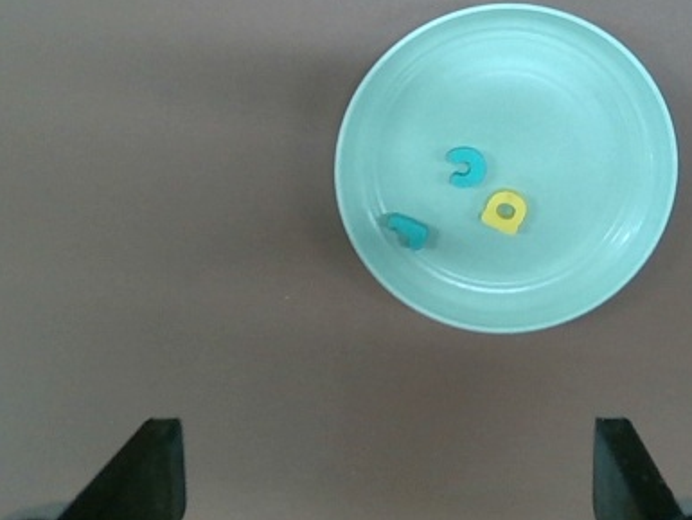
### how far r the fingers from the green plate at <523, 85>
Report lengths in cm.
27.5

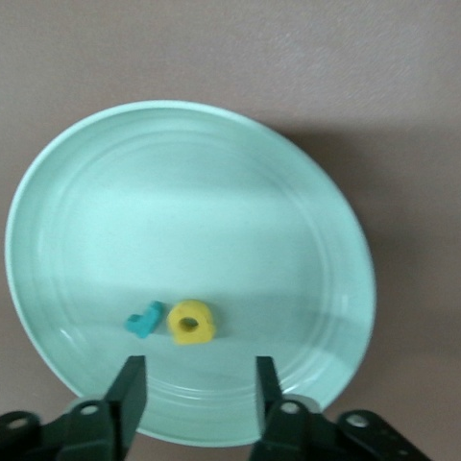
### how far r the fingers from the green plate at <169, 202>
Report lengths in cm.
8.8

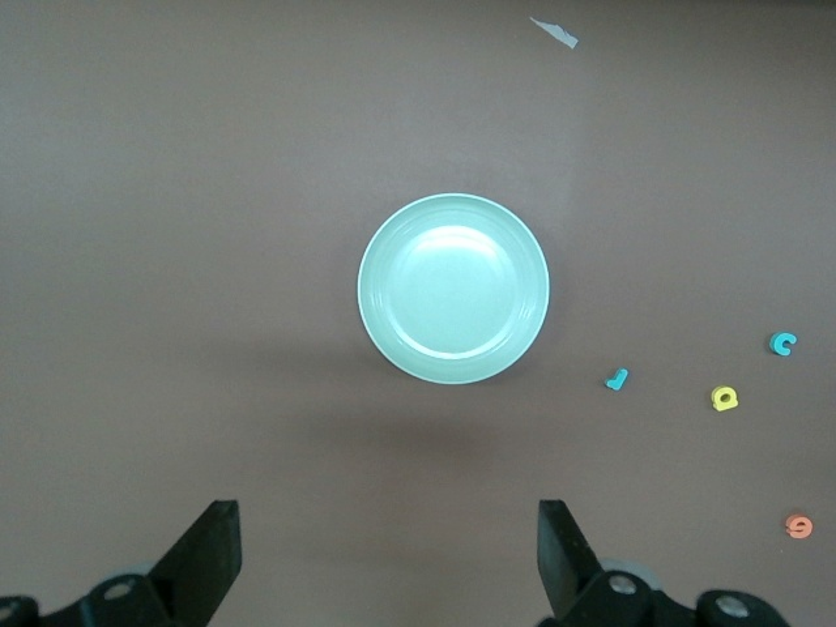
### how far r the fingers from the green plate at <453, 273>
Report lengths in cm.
39.3

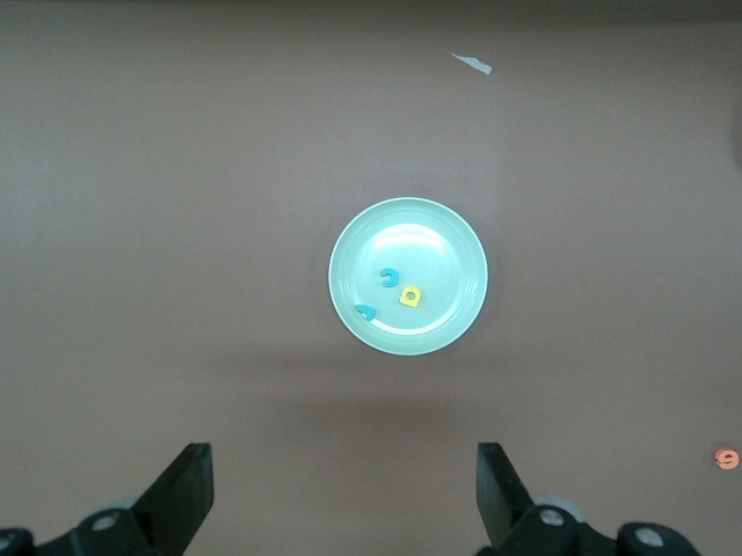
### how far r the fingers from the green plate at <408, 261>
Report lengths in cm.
42.7

